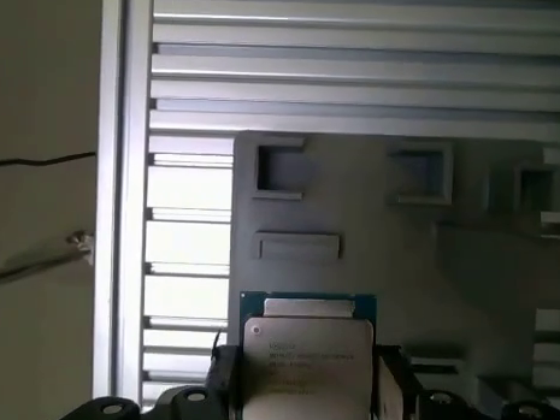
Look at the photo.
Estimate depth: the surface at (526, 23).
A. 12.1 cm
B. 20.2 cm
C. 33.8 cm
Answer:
C
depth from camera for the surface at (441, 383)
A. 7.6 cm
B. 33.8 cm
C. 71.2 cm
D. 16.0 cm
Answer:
B
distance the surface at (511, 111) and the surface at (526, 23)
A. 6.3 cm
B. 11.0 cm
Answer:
A
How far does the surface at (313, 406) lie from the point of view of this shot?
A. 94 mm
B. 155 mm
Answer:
B
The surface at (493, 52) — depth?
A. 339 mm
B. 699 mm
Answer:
A
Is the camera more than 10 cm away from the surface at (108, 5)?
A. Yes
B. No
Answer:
A
